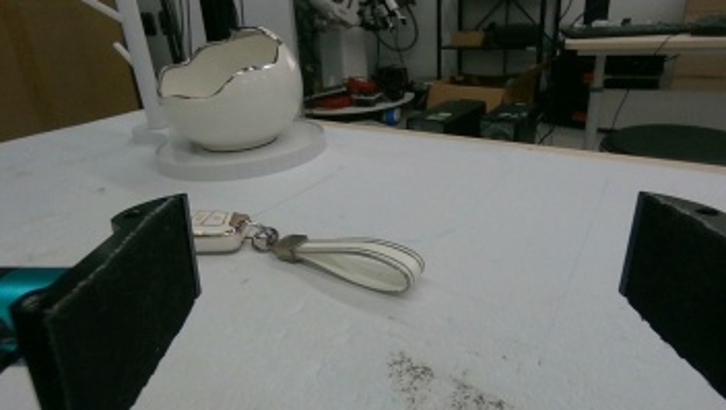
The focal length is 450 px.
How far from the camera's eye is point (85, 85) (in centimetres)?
172.6

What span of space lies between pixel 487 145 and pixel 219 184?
0.246 meters

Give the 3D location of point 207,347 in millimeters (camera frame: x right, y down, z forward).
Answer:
(-67, 62, 195)

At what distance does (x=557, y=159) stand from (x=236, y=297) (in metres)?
0.284

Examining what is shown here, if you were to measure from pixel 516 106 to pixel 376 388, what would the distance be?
183.2 centimetres

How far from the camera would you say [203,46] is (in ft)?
1.505

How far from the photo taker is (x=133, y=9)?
18.66 inches

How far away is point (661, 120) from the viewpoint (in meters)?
1.401

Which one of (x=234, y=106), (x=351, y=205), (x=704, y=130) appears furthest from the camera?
(x=704, y=130)

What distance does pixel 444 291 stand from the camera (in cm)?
22.0

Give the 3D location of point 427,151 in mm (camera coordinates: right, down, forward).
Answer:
(61, -50, 419)

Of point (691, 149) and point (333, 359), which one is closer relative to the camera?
point (333, 359)

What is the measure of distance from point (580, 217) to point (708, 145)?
35.02 inches

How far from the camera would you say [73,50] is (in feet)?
5.461

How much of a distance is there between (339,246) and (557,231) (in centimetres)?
13.1

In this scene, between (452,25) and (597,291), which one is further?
(452,25)

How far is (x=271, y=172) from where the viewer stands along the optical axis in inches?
15.50

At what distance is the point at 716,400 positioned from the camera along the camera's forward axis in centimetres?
15.3

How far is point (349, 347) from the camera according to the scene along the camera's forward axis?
189 millimetres

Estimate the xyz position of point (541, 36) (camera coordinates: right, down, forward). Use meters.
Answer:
(1.067, -1.013, 2.649)

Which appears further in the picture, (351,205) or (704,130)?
(704,130)

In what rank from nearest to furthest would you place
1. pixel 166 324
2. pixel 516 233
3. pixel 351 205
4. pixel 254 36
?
pixel 166 324 < pixel 516 233 < pixel 351 205 < pixel 254 36

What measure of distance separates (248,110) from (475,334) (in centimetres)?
27.9
